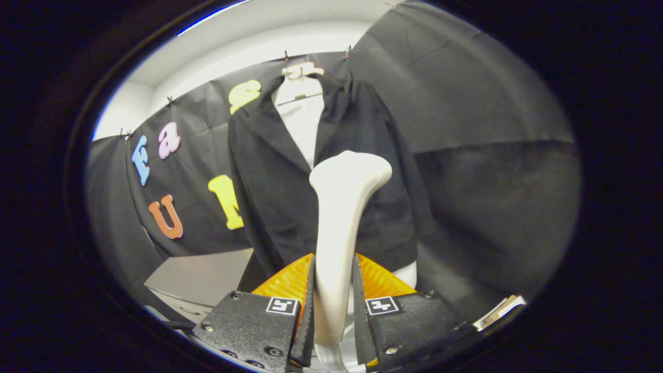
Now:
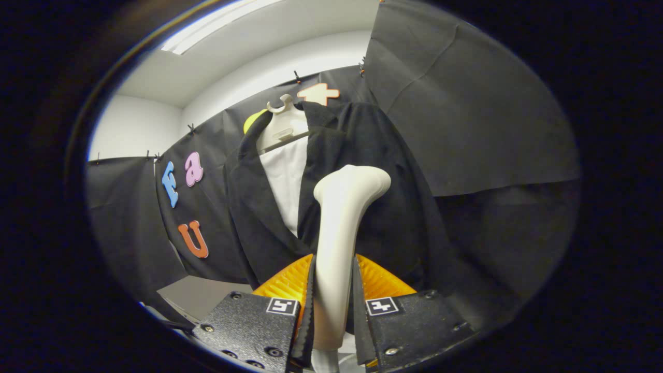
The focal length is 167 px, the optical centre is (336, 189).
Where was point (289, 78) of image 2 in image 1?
[278, 56]
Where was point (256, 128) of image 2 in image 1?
[271, 86]
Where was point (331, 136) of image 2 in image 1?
[341, 97]
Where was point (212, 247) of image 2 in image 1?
[186, 224]
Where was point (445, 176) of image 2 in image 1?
[411, 139]
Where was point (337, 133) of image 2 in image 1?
[346, 95]
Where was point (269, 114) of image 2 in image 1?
[282, 78]
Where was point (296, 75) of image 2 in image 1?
[285, 54]
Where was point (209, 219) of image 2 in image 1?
[183, 191]
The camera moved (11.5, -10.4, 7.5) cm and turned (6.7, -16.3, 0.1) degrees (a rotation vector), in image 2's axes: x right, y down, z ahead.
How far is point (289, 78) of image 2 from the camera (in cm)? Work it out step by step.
In image 1: (278, 56)
Lens distortion: too large to triangulate
Depth by eye ≈ 69.8 cm
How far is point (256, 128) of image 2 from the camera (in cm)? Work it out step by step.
In image 1: (271, 86)
Lens distortion: too large to triangulate
Depth by eye ≈ 32.1 cm
